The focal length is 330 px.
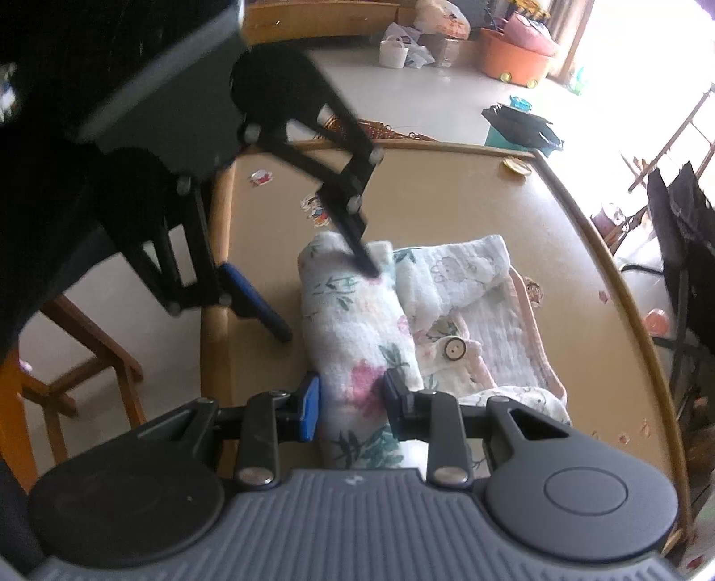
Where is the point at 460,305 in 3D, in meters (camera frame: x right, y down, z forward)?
(0.072, 0.004, 0.217)

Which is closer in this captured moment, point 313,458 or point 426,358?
point 313,458

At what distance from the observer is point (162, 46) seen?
80mm

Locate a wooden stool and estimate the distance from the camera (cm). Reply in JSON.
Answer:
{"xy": [80, 375], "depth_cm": 50.4}

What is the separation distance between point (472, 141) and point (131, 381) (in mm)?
1405

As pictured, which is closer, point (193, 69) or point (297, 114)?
point (193, 69)

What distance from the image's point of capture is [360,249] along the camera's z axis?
0.18 metres

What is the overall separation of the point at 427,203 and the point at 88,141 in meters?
0.26

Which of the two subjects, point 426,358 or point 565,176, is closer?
point 426,358

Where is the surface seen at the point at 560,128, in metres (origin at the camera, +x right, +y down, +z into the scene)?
(1.197, -0.986, 1.459)

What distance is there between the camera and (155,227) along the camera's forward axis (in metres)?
0.14

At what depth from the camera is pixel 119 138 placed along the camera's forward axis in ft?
0.35

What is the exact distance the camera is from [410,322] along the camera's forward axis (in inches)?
7.95

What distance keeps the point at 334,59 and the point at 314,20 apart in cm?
31.1

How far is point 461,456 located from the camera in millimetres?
63

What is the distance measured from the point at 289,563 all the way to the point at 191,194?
0.492 feet

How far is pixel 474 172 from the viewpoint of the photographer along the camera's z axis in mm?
323

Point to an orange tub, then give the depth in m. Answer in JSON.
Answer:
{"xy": [514, 61], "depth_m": 1.541}

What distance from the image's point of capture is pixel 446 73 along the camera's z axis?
1.63 m
